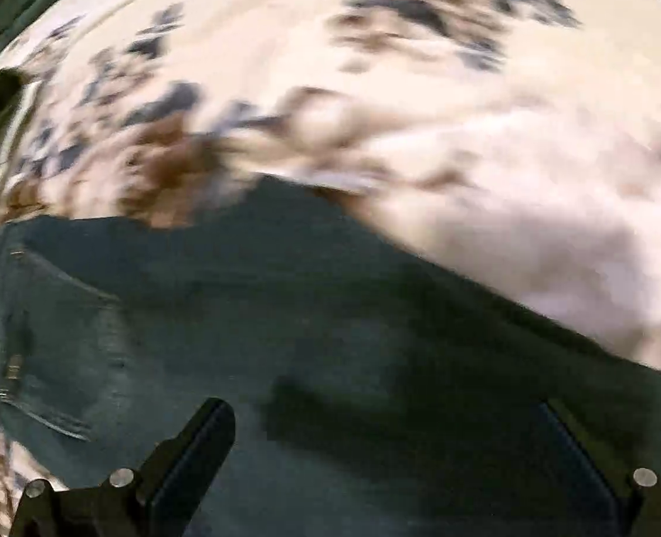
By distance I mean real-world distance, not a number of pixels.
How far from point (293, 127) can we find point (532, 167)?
0.151 metres

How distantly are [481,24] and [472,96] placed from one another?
0.086 metres

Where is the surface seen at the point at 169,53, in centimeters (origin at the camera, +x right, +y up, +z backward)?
(-16.6, 21.3, -28.4)

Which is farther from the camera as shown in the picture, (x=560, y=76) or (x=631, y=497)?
(x=560, y=76)

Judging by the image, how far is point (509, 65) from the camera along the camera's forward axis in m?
0.204

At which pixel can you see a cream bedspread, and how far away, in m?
(437, 89), 0.209 m

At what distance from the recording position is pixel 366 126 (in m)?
0.213

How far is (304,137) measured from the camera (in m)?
0.219

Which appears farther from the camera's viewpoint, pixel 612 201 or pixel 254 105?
pixel 254 105

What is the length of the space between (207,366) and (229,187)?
110 mm

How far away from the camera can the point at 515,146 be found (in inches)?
7.47

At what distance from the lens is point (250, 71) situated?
248mm

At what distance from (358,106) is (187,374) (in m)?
0.192

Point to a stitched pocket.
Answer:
(45,342)

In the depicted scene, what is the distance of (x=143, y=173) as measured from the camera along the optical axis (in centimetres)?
24.4

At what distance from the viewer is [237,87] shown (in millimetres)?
246

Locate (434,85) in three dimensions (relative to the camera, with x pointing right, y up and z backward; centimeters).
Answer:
(6.5, 12.3, -21.1)

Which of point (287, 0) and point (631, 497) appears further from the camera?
point (287, 0)

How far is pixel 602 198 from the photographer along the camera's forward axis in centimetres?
17.2
